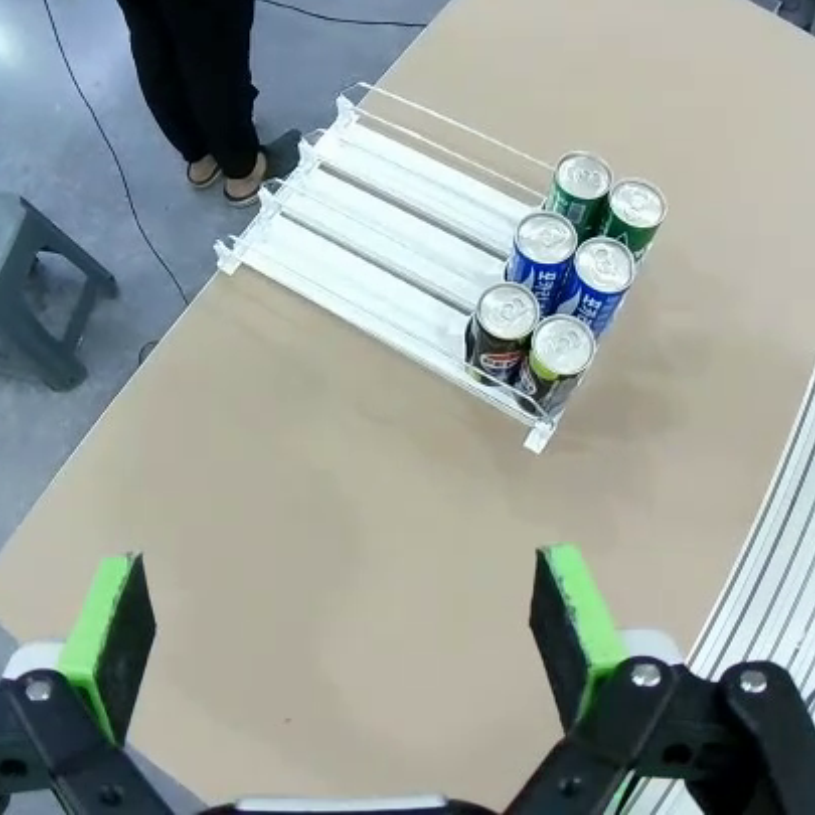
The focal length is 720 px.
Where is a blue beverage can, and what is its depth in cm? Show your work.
Location: (538, 262)
Edge pixels: (531, 290), (555, 211)
Size in pixels = sqrt((555 - 531)^2 + (290 - 211)^2) = 83 px
Actual size: about 7.0 cm
Distance from the camera = focal length * actual size / size in pixels = 720 * 7.0 / 83 = 60.7 cm
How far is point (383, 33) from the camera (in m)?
2.107
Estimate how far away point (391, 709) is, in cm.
56.9
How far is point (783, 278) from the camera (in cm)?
69.3
